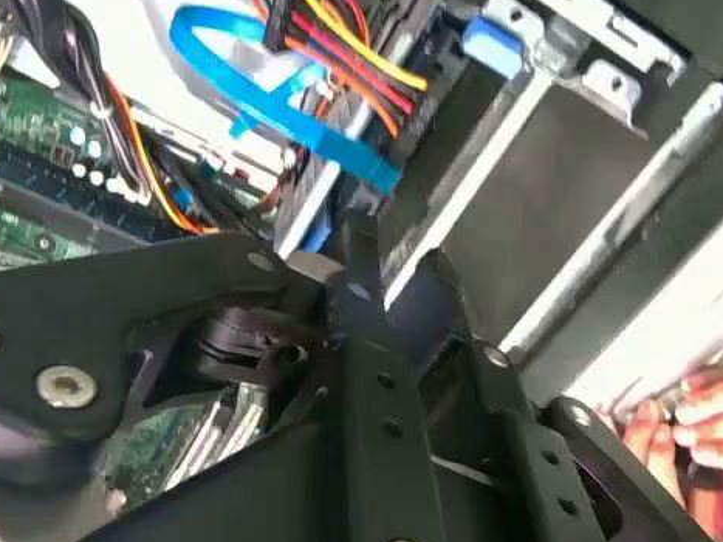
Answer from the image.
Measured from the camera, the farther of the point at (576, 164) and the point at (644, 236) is the point at (576, 164).
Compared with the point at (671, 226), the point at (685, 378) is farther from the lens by 10 inches.
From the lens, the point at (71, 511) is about 3 inches away.
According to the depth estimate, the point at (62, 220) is 12 inches from the camera.
